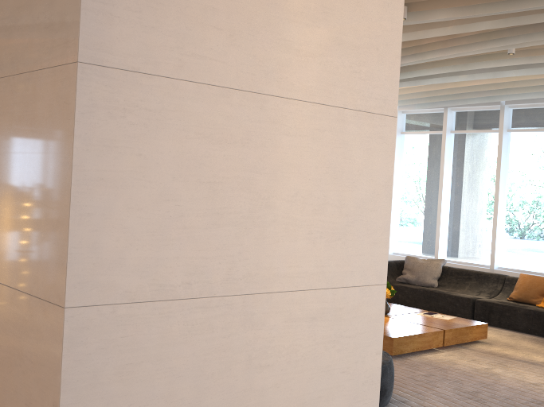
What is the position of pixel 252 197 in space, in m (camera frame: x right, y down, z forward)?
(-0.06, -0.02, 2.19)

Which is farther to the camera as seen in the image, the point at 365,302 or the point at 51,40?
the point at 365,302

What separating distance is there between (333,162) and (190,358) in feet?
2.67

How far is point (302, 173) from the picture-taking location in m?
2.32

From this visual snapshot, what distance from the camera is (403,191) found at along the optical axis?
16092 mm

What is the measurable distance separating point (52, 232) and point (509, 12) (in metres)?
6.32

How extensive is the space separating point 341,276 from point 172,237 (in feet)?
2.32

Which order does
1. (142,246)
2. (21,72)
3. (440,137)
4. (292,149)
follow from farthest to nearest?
(440,137) → (292,149) → (21,72) → (142,246)

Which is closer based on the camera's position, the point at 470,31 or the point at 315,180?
the point at 315,180

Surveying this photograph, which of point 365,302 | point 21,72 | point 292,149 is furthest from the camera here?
point 365,302

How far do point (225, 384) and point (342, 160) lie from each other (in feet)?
2.78

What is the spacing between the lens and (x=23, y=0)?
2.09m

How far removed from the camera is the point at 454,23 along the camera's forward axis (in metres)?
8.10

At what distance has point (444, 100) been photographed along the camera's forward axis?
14478 millimetres

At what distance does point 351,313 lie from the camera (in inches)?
98.8

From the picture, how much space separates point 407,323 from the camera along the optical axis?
7382 millimetres

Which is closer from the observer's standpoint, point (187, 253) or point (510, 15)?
point (187, 253)

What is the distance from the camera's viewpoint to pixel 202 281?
2087 millimetres

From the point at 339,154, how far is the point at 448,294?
23.4ft

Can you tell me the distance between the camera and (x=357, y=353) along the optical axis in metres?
2.54

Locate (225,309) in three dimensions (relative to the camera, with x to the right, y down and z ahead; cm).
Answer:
(-14, 32, 215)

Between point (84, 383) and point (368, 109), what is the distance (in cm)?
132

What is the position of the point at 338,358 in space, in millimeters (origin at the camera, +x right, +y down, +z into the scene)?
(236, 548, 2478)
